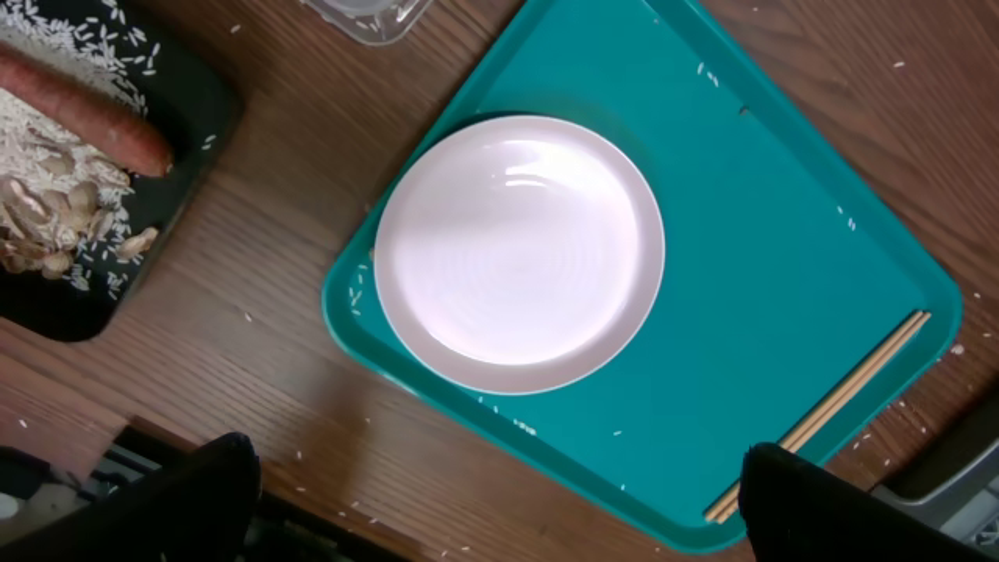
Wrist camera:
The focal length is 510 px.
Give me the side offset to the white dish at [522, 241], measured from the fingertips. (in centimeters) Positive means right.
1.3
You're trying to reach the carrot. Move left or right?
left
Which direction, left or right, aligns the end effector with the tray at [803, 272]?
right
How far must I push the gripper forward so the fingertips line up with the white dish in centimeters?
24.4
Would the carrot remain out ahead of the end effector after it moves 40 centimeters forward?
No
How far ahead of the fingertips, in the direction they point, is the tray at [803, 272] in centimeters?
26.8
In the gripper's own coordinates, how far up or down is the carrot from its approach axis in centimeters? Positive means down.
-3.5
